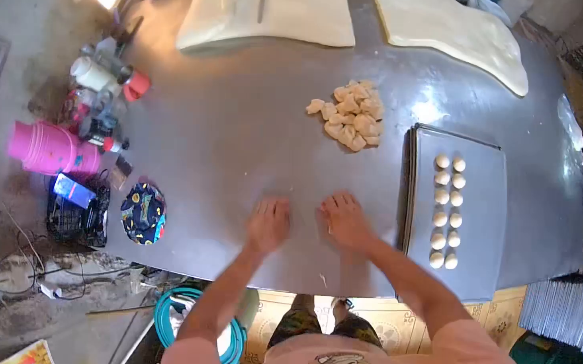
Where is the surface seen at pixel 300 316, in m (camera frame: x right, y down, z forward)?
(0.032, 0.458, 0.744)

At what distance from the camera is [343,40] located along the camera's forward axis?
25.67 inches

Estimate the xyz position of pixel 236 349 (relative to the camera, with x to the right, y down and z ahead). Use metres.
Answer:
(-0.242, 0.721, 0.852)

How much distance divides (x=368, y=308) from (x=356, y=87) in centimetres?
129.5

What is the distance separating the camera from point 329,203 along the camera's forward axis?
567 mm

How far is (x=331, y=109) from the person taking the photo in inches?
24.71

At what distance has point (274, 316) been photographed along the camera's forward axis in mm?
1488

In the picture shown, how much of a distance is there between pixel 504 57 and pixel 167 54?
129.8 centimetres

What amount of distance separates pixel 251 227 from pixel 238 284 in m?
0.15

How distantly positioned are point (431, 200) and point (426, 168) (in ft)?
0.28

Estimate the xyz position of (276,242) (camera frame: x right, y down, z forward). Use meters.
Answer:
(-0.037, 0.146, 0.577)

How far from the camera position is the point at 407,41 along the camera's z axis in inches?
25.93

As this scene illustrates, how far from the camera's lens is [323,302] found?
1.39 m

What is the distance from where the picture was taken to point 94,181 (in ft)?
2.10

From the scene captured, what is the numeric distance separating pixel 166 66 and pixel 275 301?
1540 millimetres

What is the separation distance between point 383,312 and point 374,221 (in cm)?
108.1

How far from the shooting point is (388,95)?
0.67m

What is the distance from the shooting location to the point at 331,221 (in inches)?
22.22
